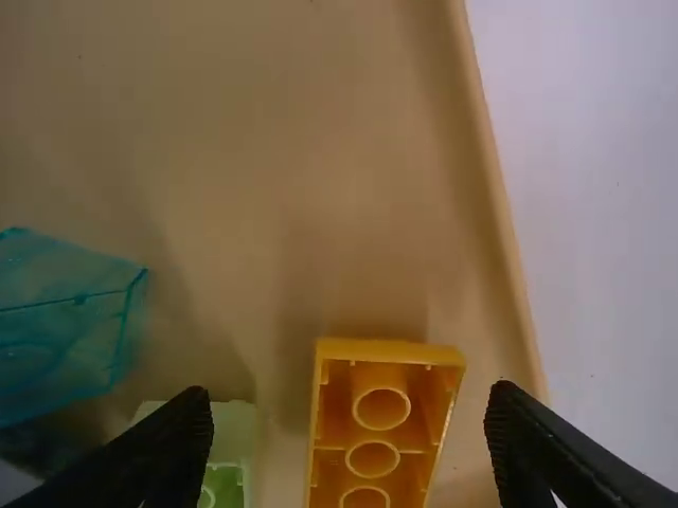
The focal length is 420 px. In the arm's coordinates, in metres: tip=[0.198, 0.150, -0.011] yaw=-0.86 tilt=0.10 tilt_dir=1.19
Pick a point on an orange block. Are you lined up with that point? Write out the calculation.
Orange block: pixel (376, 450)
Where the gripper would land: (350, 407)
Gap right in the image ≈ 0.007 m
Gap up in the image ≈ -0.014 m
Image right, in the arm's axes = (cos(yaw), sin(yaw)) = (cos(-0.86), sin(-0.86)) = (0.652, -0.758)
Image up, in the arm's axes = (-sin(yaw), cos(yaw)) = (0.758, 0.652)
Move = gap right × image right + gap up × image up = 0.007 × (0.652, -0.758) + (-0.014) × (0.758, 0.652) = (-0.006, -0.014) m
Target = tip + move = (0.198, 0.150) + (-0.006, -0.014) = (0.192, 0.136) m
Distance to move = √((-0.006)² + (-0.014)²) = 0.015 m
Lined up (within 0.02 m)? 0.015 < 0.02, so yes
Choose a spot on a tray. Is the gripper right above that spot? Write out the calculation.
Tray: pixel (340, 189)
Where the gripper would land: (350, 407)
Gap right in the image ≈ -0.002 m
Gap up in the image ≈ 0.047 m
Image right, in the arm's axes = (cos(yaw), sin(yaw)) = (cos(-0.86), sin(-0.86)) = (0.652, -0.758)
Image up, in the arm's axes = (-sin(yaw), cos(yaw)) = (0.758, 0.652)
Move = gap right × image right + gap up × image up = -0.002 × (0.652, -0.758) + 0.047 × (0.758, 0.652) = (0.034, 0.032) m
Target = tip + move = (0.198, 0.150) + (0.034, 0.032) = (0.232, 0.182) m
Distance to move = √(0.034² + 0.032²) = 0.047 m
Lined up (within 0.02 m)? 0.047 ≥ 0.02, so no
